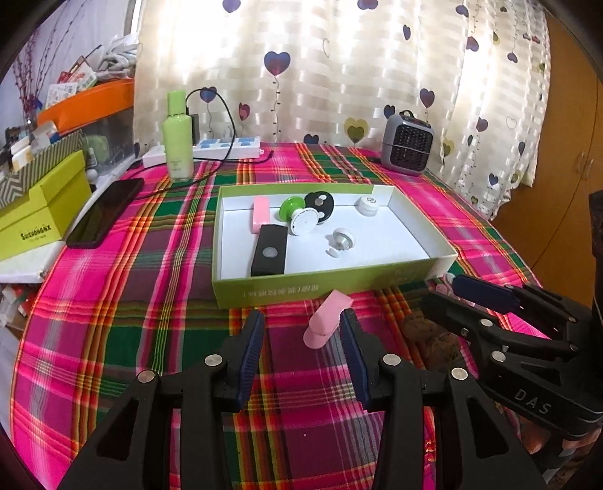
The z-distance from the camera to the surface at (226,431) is 11.0 cm.
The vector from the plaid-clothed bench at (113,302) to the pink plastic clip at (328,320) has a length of 19.3 cm.
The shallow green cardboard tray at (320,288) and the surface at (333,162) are 35.0 cm apart.
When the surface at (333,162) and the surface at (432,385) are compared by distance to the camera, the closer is the surface at (432,385).
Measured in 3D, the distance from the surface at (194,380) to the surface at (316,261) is 17.7 cm.
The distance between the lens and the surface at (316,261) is 22.9 cm.
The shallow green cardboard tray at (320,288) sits 18.5 cm from the camera.
